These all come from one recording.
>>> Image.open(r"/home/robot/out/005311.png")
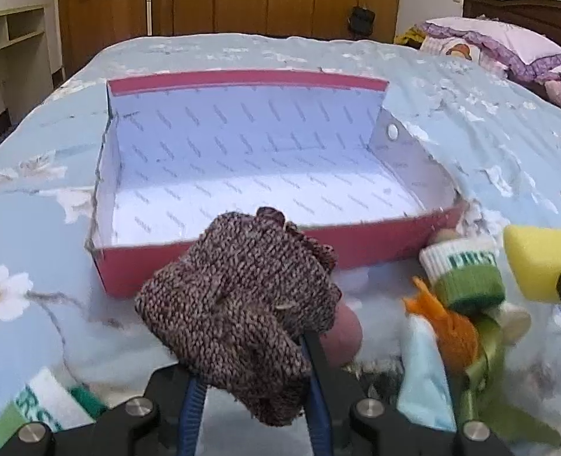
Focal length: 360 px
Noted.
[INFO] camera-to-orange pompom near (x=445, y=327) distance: 175 mm
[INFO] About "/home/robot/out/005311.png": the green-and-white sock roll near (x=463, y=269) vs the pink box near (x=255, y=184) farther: the pink box
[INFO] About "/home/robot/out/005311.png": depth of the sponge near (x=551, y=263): 145 mm
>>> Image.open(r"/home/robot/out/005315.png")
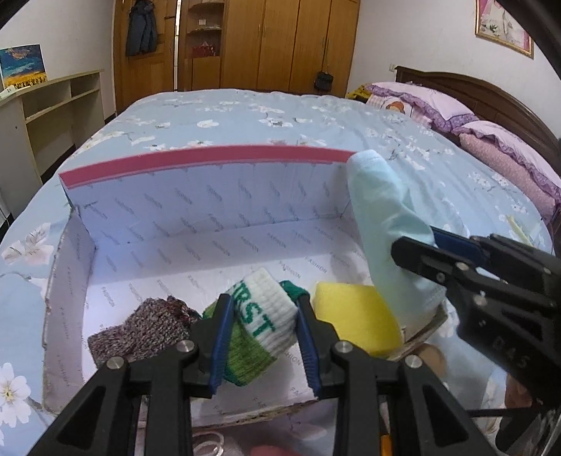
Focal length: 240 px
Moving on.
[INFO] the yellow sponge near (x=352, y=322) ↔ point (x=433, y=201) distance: 345 mm
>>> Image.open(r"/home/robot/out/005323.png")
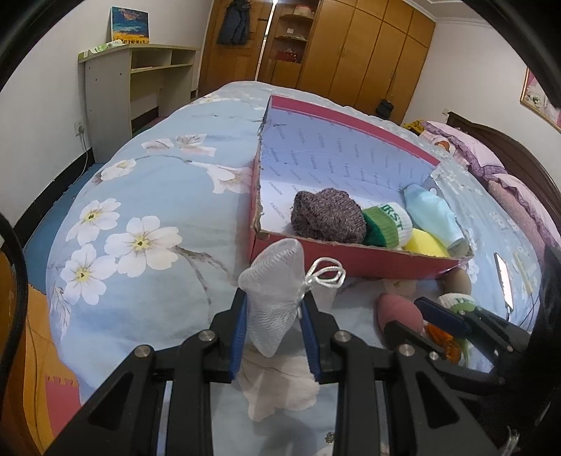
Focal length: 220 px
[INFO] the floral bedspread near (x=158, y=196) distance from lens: 192 mm
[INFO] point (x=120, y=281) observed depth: 133 mm
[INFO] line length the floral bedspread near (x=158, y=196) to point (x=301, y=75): 2867 mm
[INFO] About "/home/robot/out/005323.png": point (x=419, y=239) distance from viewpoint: 210 mm
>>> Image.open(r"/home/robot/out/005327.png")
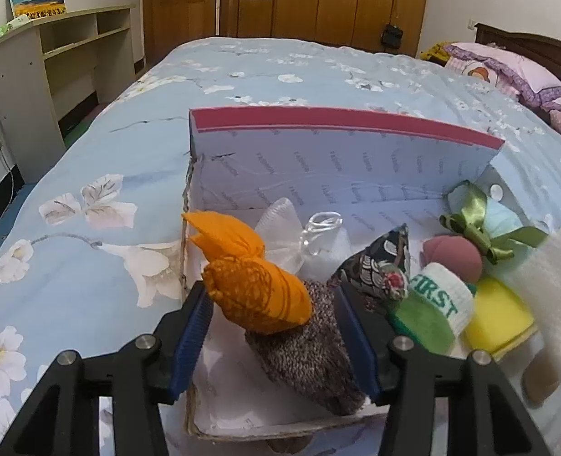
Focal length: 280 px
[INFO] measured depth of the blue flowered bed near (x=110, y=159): 261 mm
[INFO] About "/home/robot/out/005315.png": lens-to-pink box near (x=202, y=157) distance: 164 mm
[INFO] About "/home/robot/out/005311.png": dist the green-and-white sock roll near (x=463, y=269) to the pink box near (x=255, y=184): 194 mm
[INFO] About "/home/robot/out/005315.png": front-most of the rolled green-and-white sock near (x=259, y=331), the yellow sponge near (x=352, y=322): the rolled green-and-white sock
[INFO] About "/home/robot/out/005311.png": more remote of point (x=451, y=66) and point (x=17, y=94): point (x=17, y=94)
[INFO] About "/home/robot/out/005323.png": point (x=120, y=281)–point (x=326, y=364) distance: 152 mm
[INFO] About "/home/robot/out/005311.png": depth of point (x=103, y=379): 172 mm
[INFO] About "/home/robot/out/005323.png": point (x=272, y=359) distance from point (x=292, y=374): 18 mm
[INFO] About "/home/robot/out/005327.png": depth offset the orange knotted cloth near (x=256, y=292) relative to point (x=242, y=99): -308 mm
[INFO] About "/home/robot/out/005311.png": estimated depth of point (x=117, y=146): 313 mm
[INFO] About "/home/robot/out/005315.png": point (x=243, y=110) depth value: 679 mm
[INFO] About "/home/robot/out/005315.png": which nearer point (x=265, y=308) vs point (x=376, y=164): point (x=265, y=308)
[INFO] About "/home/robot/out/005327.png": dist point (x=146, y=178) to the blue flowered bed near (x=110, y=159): 72 mm
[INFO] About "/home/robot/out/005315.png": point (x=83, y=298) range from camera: 141 mm
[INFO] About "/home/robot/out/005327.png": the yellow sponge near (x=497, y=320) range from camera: 149 mm
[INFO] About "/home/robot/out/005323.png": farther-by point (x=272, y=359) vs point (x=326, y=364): 65 mm
